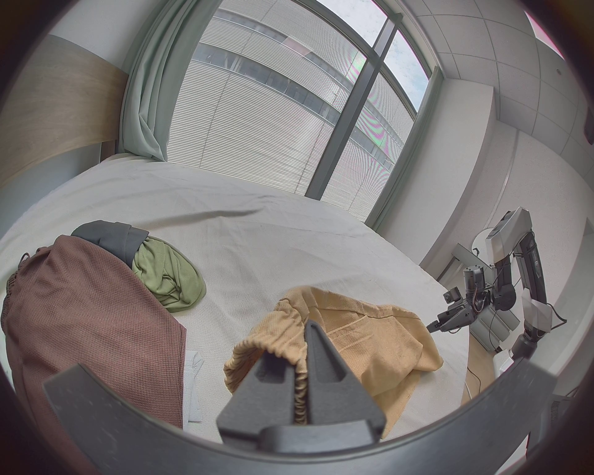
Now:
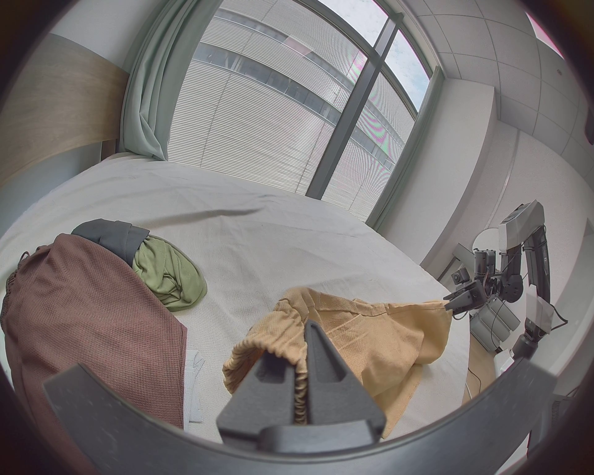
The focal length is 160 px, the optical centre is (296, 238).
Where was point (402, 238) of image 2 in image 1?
[402, 238]
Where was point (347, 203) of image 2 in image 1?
[347, 203]
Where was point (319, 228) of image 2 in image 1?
[318, 229]
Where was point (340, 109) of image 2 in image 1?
[339, 110]
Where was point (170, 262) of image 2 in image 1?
[169, 263]
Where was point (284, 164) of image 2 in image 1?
[283, 164]
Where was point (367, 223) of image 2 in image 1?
[366, 223]
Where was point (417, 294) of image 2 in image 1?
[416, 294]
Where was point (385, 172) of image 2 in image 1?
[385, 172]
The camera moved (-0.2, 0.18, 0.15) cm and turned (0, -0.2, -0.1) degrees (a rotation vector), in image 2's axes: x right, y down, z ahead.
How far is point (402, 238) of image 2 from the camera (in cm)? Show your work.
Same point in image 1: (402, 238)
Lens distortion: too large to triangulate
Depth ≈ 179.2 cm
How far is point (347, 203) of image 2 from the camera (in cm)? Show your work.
Same point in image 1: (347, 203)
Lens distortion: small
With the camera's turn undone = (347, 203) rotated by (0, 0.2, 0.1) degrees = (348, 203)
Shift in x = 348 - 347 = 1 px, too small to triangulate
Depth ≈ 174.4 cm
